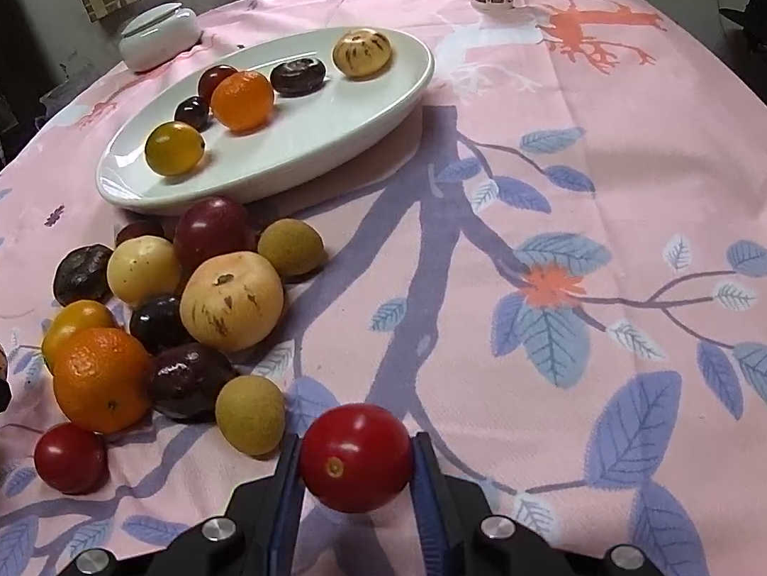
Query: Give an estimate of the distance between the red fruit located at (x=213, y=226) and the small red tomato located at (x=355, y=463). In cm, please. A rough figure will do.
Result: 13
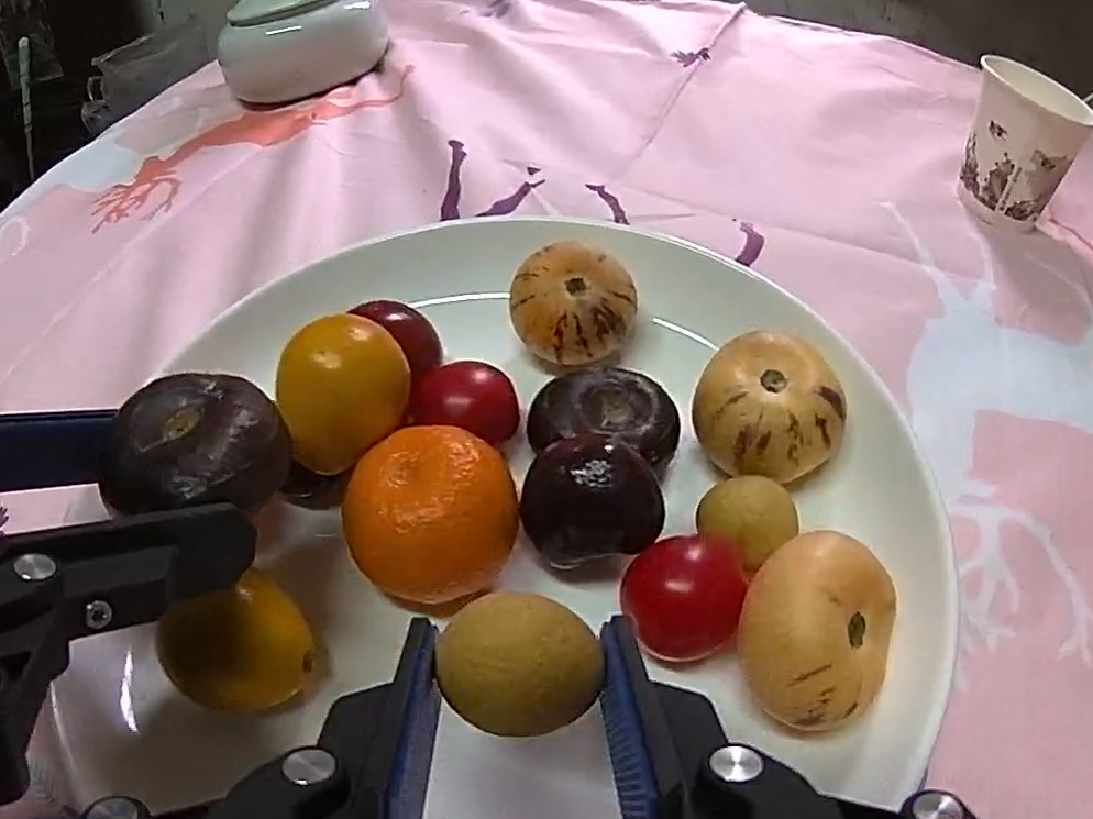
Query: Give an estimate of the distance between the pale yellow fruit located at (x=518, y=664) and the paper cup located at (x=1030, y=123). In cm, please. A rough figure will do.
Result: 34
